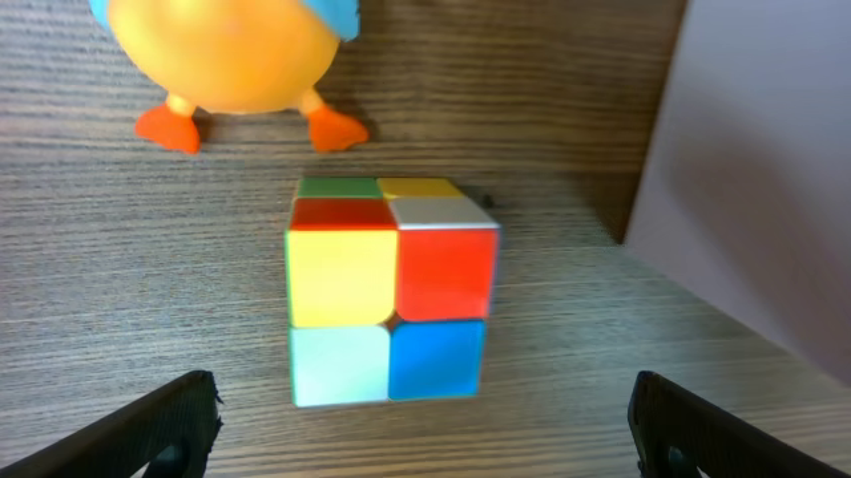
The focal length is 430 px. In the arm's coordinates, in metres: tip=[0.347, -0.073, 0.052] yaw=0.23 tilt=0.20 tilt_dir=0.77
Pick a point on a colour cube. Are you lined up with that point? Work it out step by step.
Colour cube: at (391, 246)
Spot straight below the gripper: (412, 348)
Error right in the picture ≈ -0.005 m
Error up in the picture ≈ 0.029 m
Picture right, in the arm's axes = (cos(yaw), sin(yaw)) = (cos(0.23), sin(0.23)) = (0.974, 0.228)
Picture up, in the arm's axes = (-sin(yaw), cos(yaw)) = (-0.228, 0.974)
Move = error right * picture right + error up * picture up = -0.005 * (0.974, 0.228) + 0.029 * (-0.228, 0.974) = (-0.011, 0.027) m
New position = tip + move = (0.347, -0.073) + (-0.011, 0.027) = (0.336, -0.046) m
Distance to move = sqrt((-0.011)^2 + 0.027^2) = 0.029 m
Lined up (within 0.02 m)? 0.029 >= 0.02, so no
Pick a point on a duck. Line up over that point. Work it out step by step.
Duck: at (237, 55)
Spot straight below the gripper: (412, 348)
Error right in the picture ≈ -0.034 m
Error up in the picture ≈ 0.070 m
Picture right, in the arm's axes = (cos(yaw), sin(yaw)) = (cos(0.23), sin(0.23)) = (0.974, 0.228)
Picture up, in the arm's axes = (-sin(yaw), cos(yaw)) = (-0.228, 0.974)
Move = error right * picture right + error up * picture up = -0.034 * (0.974, 0.228) + 0.070 * (-0.228, 0.974) = (-0.049, 0.060) m
New position = tip + move = (0.347, -0.073) + (-0.049, 0.060) = (0.298, -0.013) m
Distance to move = sqrt((-0.049)^2 + 0.060^2) = 0.077 m
Lined up to begin with (within 0.02 m)? 0.077 >= 0.02, so no
